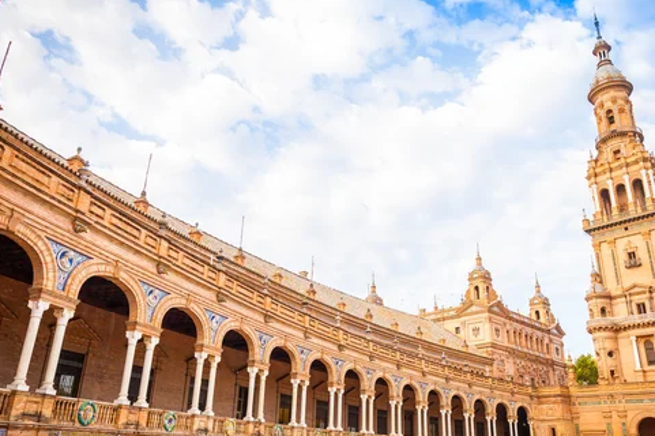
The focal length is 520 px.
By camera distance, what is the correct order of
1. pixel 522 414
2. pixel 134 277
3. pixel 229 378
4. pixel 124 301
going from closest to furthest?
pixel 134 277 < pixel 124 301 < pixel 229 378 < pixel 522 414

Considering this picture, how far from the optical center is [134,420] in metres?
16.1

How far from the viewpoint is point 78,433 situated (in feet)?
46.2

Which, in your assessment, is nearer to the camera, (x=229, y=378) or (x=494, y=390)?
(x=229, y=378)

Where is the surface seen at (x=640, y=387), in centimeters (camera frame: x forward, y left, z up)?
(4170, -2601, -1409)

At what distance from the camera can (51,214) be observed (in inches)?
563

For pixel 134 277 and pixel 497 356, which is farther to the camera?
pixel 497 356

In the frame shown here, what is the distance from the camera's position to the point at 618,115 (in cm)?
5637

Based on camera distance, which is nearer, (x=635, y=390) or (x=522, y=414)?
(x=635, y=390)

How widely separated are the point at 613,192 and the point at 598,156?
5.51 metres

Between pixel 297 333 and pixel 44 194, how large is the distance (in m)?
14.5

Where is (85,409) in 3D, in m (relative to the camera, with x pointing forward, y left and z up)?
(14.45, 6.65, -5.27)

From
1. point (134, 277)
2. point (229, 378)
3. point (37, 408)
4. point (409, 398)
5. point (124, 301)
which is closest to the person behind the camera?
point (37, 408)

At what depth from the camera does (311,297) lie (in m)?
38.4

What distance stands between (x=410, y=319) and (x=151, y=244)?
143 feet

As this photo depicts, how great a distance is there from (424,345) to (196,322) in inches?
1287

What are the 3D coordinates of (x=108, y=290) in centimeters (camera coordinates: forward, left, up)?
(1933, 801, -268)

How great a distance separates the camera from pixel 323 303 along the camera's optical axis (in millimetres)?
40123

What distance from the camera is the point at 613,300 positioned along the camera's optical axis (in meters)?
49.4

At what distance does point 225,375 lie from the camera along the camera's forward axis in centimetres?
2693

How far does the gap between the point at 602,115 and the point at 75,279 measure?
59.3m

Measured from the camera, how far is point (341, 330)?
29.1 meters

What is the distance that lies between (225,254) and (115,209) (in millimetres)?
18632
